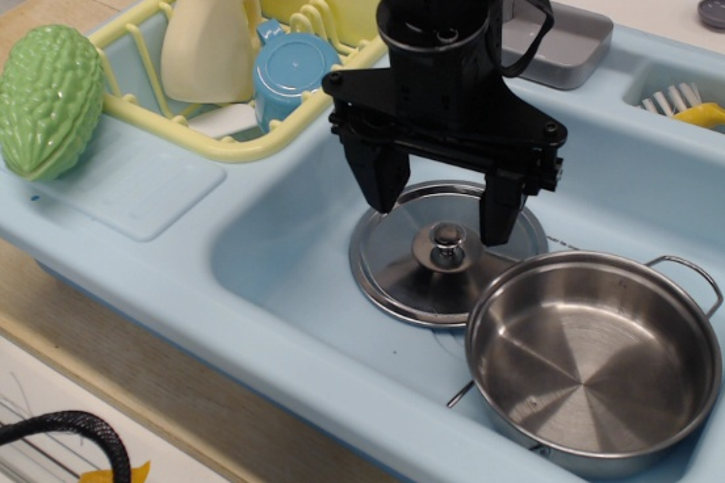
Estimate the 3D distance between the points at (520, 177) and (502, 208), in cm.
2.1
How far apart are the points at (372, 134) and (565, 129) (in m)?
0.08
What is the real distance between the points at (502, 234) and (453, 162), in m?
0.04
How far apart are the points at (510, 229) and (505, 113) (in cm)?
5.2
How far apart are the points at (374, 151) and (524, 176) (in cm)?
6.5
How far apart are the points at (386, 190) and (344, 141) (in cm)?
3.8
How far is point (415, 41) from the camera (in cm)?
26.7
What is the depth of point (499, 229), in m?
0.33
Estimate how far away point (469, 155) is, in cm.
32.0
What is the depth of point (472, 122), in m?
0.30
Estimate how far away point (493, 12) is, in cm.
29.7
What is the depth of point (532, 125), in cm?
30.1
